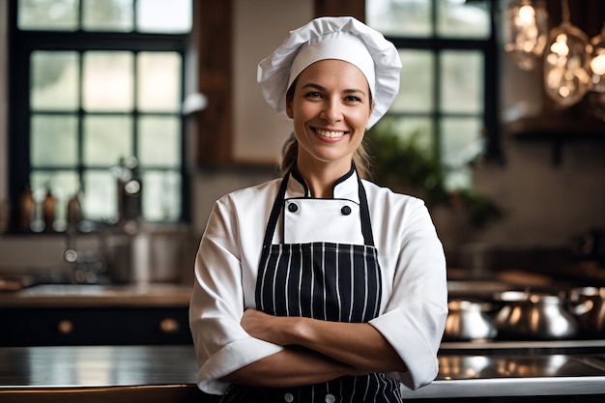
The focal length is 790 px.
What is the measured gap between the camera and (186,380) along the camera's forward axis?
179 centimetres

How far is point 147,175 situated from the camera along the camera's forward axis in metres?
5.04

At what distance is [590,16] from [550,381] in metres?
3.62

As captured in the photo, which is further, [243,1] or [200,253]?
[243,1]

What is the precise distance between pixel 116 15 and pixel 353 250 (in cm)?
381

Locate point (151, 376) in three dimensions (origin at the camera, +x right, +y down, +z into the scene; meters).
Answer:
(-0.35, 0.41, 1.84)

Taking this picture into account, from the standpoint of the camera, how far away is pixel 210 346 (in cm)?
157

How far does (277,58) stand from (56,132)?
359 centimetres

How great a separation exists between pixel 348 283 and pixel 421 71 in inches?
149

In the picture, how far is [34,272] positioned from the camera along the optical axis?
461cm

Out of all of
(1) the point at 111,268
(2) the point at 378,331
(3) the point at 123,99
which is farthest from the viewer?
(3) the point at 123,99

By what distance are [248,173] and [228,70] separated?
2.09 ft

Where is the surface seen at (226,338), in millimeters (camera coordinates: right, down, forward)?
(-149, 269, 1545)

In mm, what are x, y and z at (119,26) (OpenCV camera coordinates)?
(-1161, -1109, 4996)

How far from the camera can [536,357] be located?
2.07 metres

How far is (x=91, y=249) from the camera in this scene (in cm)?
480

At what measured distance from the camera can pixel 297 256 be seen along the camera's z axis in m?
1.64

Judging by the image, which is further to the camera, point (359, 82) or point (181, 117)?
point (181, 117)

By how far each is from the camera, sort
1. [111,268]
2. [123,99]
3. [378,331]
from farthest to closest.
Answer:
[123,99] → [111,268] → [378,331]

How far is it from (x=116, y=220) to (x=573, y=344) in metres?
3.28

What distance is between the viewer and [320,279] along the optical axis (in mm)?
1622

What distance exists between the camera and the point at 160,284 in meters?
4.17
